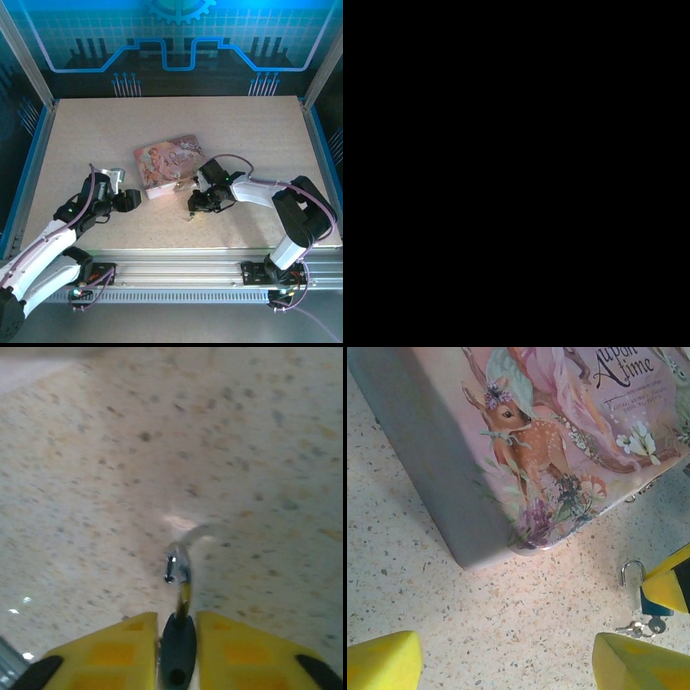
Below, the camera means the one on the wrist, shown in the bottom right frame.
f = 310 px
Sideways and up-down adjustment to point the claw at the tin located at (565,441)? right 0.031 metres and up 0.043 metres
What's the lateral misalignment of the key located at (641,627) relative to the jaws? right 0.122 metres
